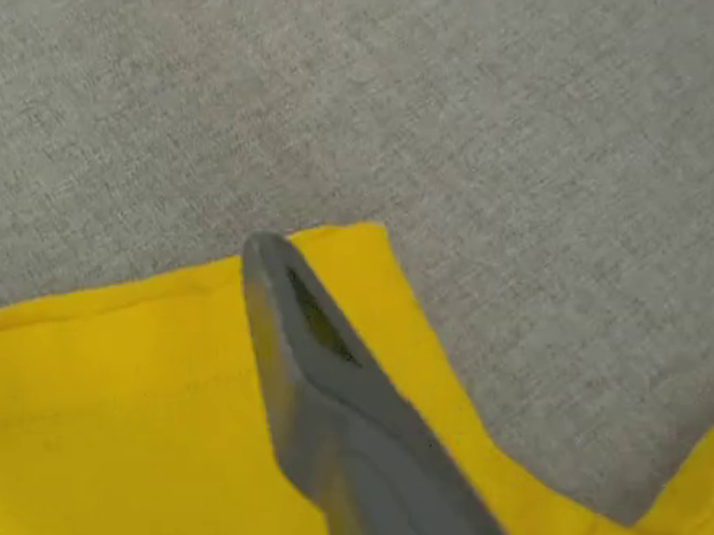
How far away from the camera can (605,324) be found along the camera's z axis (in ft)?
0.66

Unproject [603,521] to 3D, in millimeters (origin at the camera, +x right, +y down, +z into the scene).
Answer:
(44, 47, 178)

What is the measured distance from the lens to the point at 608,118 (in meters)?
0.22

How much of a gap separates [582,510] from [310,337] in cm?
10.8

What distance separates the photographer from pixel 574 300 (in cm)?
20.0

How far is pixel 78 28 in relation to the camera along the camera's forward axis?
0.19 metres

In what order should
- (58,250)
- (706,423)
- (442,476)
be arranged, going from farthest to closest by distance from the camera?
1. (706,423)
2. (58,250)
3. (442,476)

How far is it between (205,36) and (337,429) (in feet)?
0.47

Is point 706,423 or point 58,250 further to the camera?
point 706,423

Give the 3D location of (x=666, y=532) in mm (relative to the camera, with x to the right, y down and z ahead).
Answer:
(57, 50, 183)

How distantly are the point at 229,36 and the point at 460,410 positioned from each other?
10.2 centimetres

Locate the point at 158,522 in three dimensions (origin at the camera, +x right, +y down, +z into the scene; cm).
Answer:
(-3.8, 4.9, 15.7)

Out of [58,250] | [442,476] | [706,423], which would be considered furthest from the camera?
[706,423]

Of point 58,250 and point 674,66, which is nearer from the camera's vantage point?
point 58,250

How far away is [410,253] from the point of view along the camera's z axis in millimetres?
191

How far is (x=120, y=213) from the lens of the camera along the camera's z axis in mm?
176

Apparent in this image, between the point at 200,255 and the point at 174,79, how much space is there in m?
0.05

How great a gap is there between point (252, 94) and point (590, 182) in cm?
8.3

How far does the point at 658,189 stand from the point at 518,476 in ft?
0.26

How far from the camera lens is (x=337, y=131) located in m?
0.20

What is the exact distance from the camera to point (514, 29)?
0.720 feet

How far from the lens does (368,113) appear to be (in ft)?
0.66
